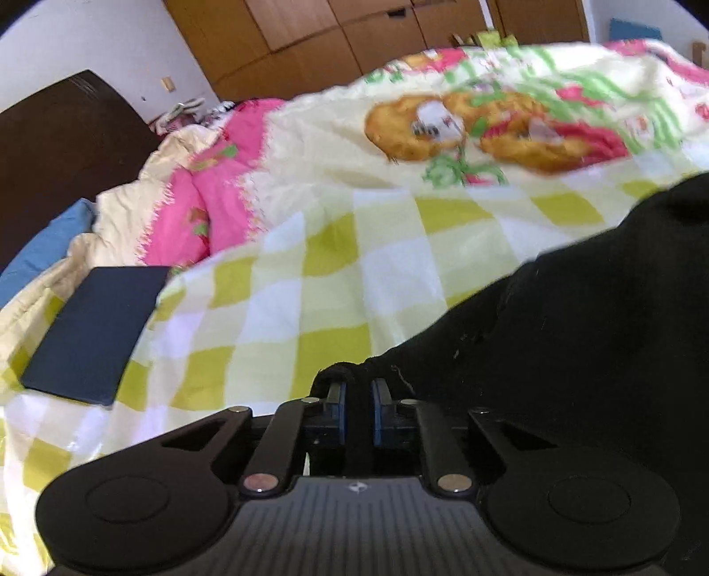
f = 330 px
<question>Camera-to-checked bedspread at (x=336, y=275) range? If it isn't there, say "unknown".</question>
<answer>About 26.5 centimetres.</answer>
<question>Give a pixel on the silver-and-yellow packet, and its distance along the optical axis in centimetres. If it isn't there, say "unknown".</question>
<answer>unknown</answer>
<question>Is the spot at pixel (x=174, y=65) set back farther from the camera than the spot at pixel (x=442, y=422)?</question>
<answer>Yep.</answer>
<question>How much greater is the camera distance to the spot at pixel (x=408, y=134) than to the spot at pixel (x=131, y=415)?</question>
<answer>About 17.9 centimetres.</answer>
